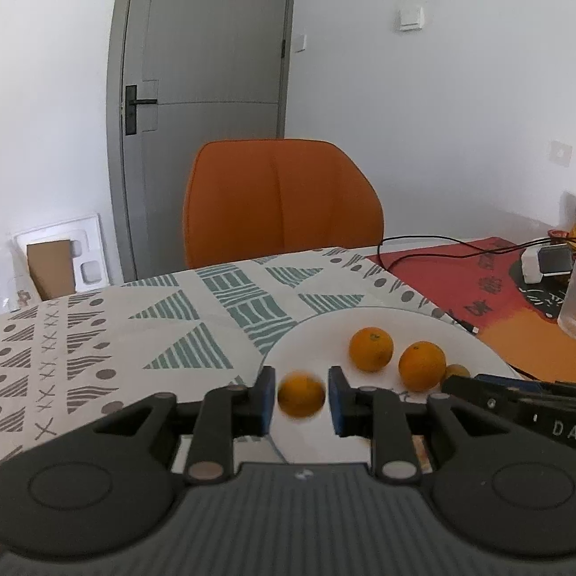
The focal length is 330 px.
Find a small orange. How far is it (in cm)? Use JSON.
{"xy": [371, 344], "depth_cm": 26.4}
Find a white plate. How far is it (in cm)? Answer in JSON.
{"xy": [315, 347], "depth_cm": 26.7}
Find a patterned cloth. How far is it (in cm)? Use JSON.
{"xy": [36, 372], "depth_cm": 23.2}
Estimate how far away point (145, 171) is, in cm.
131.5
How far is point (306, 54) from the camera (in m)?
1.24
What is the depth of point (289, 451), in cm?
17.0
